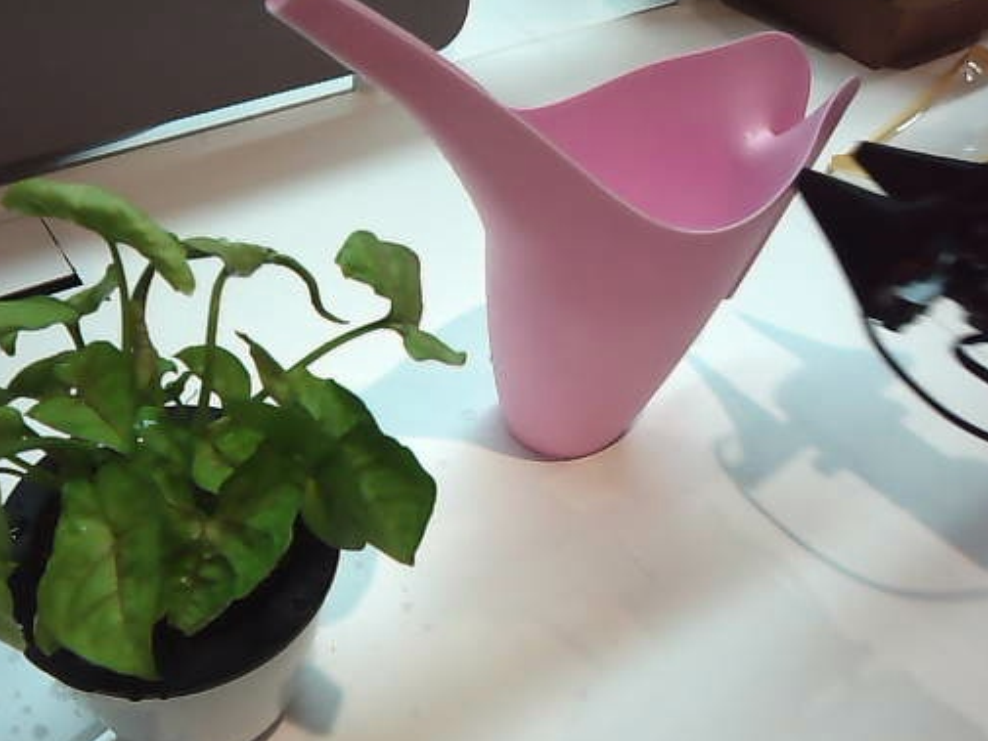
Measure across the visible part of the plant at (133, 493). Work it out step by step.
True size ≈ 12.8 cm
Edge pixels: (105, 667), (176, 237)
Apparent size = √((176 - 105)² + (667 - 237)²) = 436 px
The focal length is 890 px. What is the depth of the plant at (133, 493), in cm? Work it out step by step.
Depth = focal length · true size / apparent size = 890 · 12.8 / 436 = 26.1 cm
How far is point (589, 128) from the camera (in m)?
0.466
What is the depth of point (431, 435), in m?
0.559
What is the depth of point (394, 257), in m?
0.314
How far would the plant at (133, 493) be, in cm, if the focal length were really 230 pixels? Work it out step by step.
Depth = focal length · true size / apparent size = 230 · 12.8 / 436 = 6.8 cm
